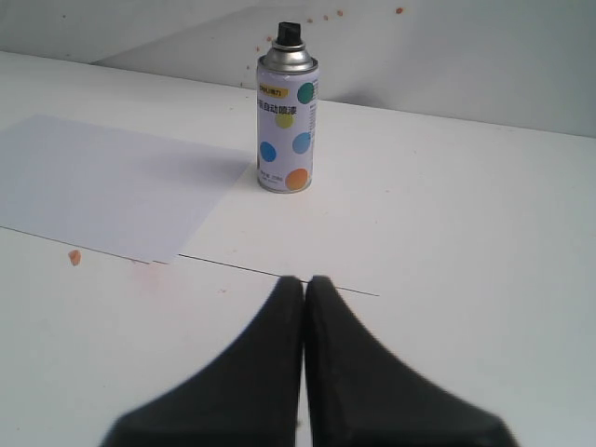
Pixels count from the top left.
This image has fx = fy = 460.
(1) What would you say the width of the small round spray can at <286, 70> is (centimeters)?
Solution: about 5.7 centimeters
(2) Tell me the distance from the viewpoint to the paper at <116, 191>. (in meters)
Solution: about 0.480 meters
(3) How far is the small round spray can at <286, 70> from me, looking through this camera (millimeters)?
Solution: about 417 millimeters
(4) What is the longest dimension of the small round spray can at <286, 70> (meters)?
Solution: about 0.166 meters
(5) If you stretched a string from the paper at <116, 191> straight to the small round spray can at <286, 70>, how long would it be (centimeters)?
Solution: about 21.7 centimeters
